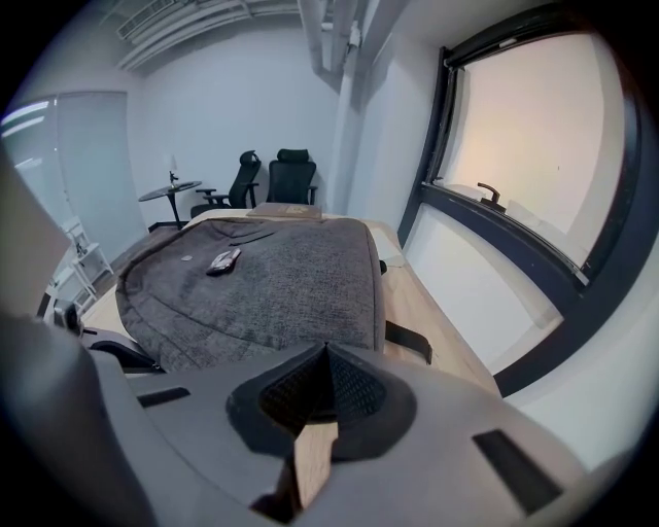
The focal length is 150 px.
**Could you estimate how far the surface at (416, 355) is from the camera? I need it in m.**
Roughly 0.172 m from the viewpoint.

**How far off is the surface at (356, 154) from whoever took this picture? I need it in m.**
Roughly 1.248 m.

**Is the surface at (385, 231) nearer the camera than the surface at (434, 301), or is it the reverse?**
It looks like the surface at (434, 301) is nearer.

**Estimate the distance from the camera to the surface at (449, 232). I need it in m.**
I'd estimate 0.593 m.

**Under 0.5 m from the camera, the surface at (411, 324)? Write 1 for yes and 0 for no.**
1

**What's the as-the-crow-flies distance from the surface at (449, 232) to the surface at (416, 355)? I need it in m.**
0.665 m

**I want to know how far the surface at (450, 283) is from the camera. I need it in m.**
Maybe 0.585 m.

